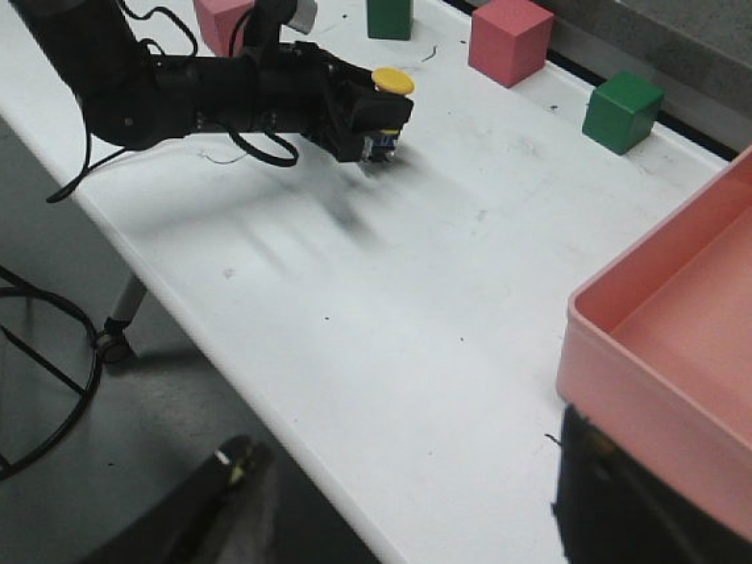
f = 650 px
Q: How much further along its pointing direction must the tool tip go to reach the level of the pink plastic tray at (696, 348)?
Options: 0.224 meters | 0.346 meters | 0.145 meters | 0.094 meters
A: 0.346 meters
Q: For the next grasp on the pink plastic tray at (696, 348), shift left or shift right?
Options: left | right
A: right
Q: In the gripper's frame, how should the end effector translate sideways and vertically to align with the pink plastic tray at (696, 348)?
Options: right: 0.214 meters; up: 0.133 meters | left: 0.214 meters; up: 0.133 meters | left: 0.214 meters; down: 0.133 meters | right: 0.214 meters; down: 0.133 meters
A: right: 0.214 meters; down: 0.133 meters
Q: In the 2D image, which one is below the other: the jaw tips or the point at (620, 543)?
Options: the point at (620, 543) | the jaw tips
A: the point at (620, 543)
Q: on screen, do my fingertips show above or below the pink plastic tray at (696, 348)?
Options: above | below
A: below
